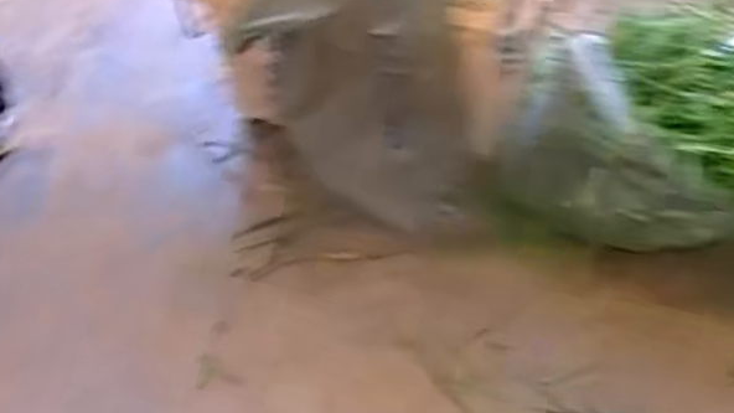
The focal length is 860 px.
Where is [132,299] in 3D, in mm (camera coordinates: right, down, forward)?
(-419, 164, 1551)

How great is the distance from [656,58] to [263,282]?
2.641 feet

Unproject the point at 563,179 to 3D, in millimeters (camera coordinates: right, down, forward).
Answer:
(346, -49, 1512)

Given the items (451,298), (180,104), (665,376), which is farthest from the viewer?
(180,104)

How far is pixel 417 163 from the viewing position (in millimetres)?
1625

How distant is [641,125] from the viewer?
4.717 feet

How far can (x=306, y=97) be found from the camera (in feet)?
5.29

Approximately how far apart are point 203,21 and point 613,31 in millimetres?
796

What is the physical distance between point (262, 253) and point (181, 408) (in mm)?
332

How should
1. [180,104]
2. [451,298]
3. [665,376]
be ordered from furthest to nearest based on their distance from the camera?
[180,104], [451,298], [665,376]

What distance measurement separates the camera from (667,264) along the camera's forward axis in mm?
1523

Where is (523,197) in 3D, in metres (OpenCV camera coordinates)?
(0.288, -0.017, 1.579)

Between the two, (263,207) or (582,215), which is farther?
(263,207)

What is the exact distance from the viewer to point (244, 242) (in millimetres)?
1629

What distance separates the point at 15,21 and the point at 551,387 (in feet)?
5.57

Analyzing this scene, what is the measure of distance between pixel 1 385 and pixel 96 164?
1.647ft

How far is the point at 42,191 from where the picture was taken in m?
1.71

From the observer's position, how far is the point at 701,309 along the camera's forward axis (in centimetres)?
146.1

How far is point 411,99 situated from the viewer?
1.57 meters

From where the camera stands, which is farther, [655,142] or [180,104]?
[180,104]

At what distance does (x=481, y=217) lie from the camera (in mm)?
1637

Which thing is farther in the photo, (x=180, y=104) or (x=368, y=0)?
(x=180, y=104)

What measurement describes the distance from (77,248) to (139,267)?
5.04 inches
